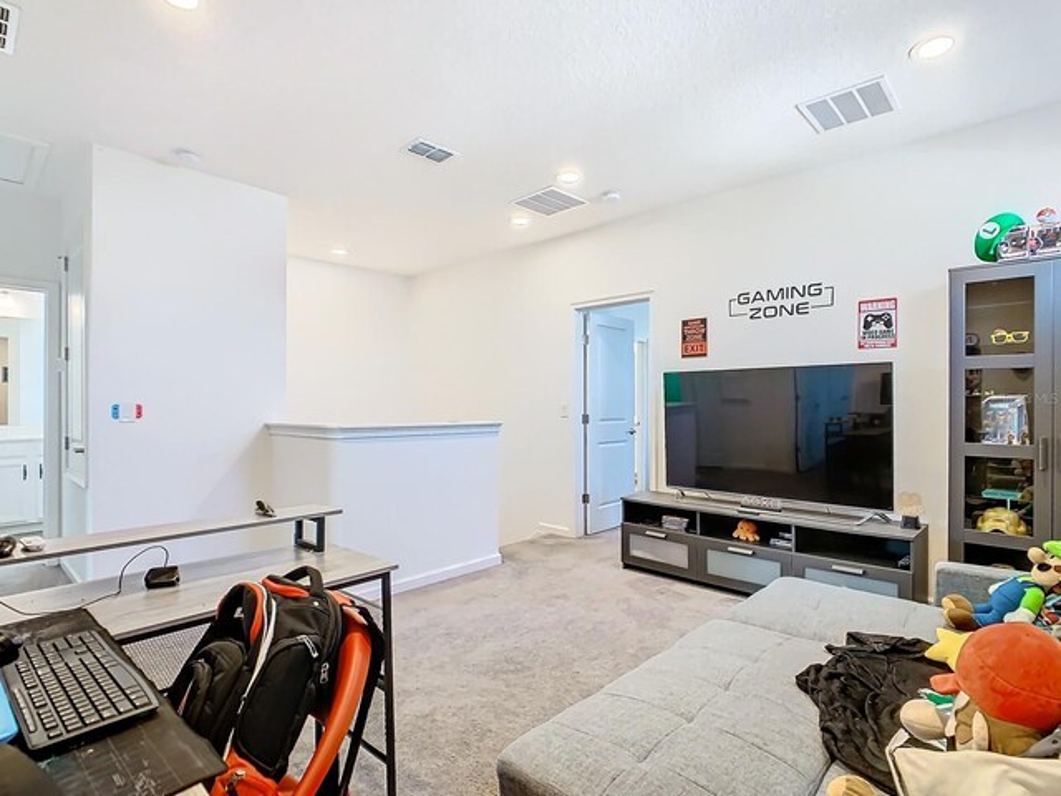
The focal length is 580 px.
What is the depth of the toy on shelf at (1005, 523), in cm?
286.2
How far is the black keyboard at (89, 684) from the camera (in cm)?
98.8
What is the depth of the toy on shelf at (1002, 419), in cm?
288.9
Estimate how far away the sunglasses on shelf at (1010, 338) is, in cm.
290.4
